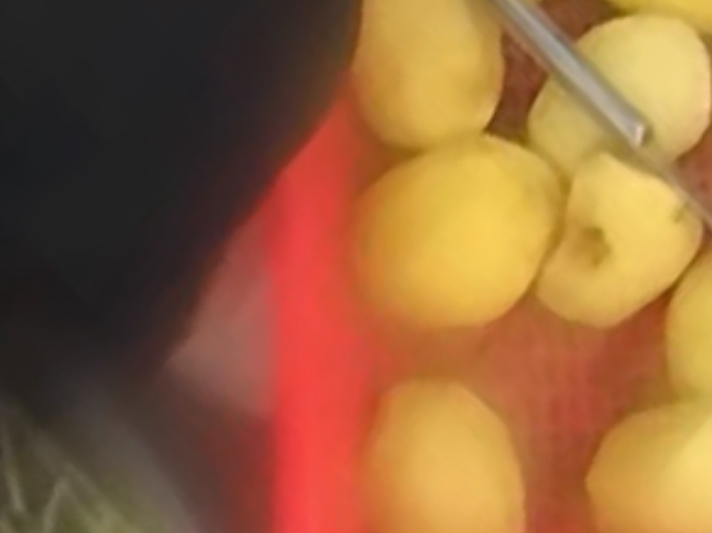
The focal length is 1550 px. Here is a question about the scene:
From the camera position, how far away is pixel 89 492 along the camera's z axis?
0.63 meters

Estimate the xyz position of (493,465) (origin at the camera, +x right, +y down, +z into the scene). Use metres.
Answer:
(0.052, 0.076, 0.592)

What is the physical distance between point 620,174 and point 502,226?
5.2cm

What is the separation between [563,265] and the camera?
2.009 ft

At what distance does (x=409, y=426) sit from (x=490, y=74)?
0.14m

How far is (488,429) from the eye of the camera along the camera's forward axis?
1.975ft

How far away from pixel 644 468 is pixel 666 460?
11mm

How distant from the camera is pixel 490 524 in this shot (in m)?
0.59

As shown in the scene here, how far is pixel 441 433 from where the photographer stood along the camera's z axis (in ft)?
1.95

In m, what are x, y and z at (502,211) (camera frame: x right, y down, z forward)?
(0.058, -0.022, 0.616)

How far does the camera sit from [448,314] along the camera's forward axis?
62.5cm

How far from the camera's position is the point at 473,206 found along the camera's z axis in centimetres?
61.7

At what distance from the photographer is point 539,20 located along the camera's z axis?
611mm

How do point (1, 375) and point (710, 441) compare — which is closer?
point (710, 441)

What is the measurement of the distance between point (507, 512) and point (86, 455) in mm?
173

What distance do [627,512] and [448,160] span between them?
0.505ft

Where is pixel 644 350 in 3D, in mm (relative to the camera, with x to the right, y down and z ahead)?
(116, 34, 623)

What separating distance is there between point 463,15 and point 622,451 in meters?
0.18

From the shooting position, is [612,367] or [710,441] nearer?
[710,441]

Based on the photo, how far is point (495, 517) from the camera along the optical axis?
1.934 feet

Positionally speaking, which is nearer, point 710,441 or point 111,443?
point 710,441
